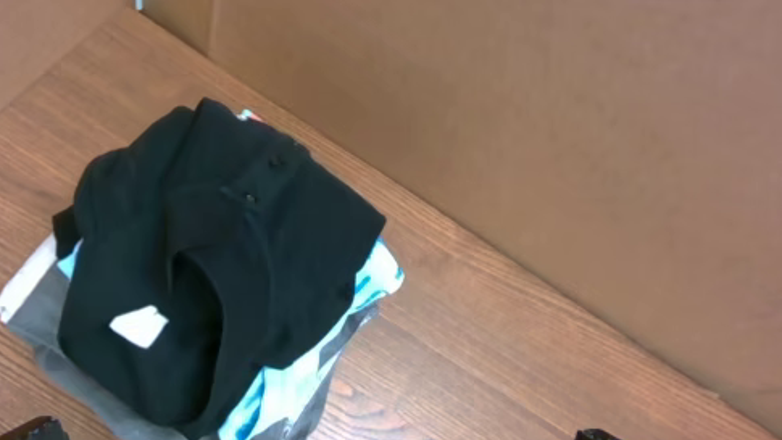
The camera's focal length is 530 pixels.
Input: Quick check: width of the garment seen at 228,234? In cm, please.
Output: It's about 21.2 cm across.
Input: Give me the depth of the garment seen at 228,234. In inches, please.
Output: Somewhere near 13.6 in.
